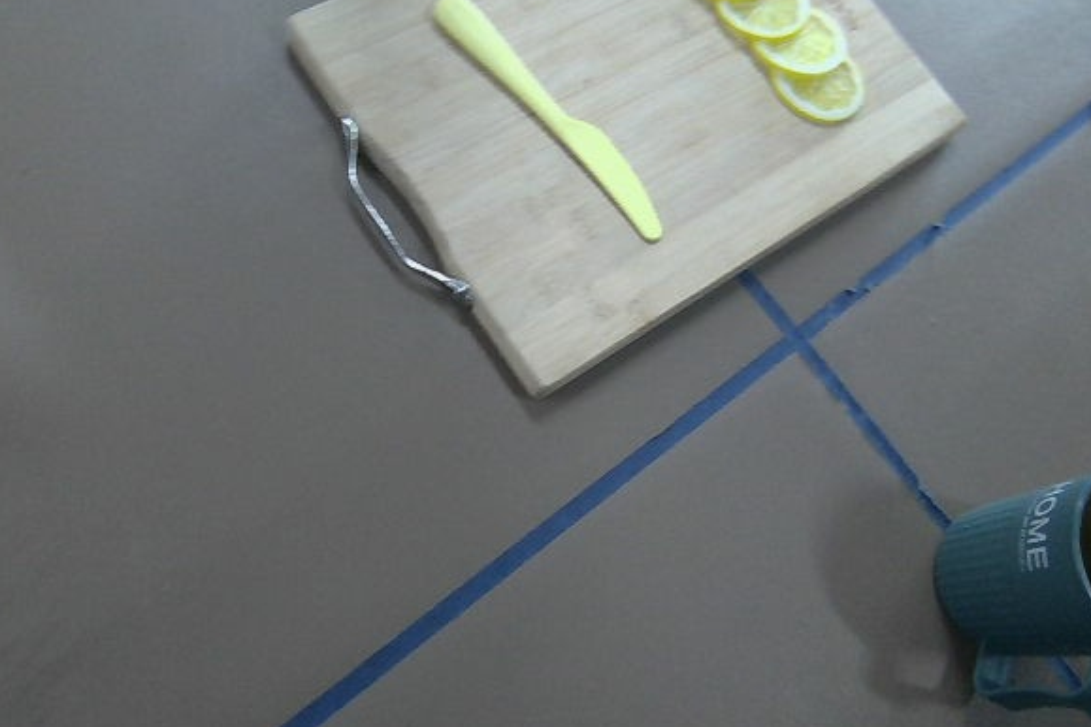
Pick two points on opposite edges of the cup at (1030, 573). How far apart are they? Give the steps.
True size ≈ 9.5 cm
Edge pixels: (1030, 494), (1030, 707)
Apparent size = 707 − 494 = 213 px
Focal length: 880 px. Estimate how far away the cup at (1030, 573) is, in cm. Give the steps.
Distance = focal length × true size ÷ apparent size = 880 × 9.5 ÷ 213 = 39.2 cm
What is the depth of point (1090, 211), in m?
0.55
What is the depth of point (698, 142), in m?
0.48
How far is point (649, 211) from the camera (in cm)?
46.0
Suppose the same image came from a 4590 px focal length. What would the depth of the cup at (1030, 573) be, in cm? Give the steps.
Distance = focal length × true size ÷ apparent size = 4590 × 9.5 ÷ 213 = 204.7 cm
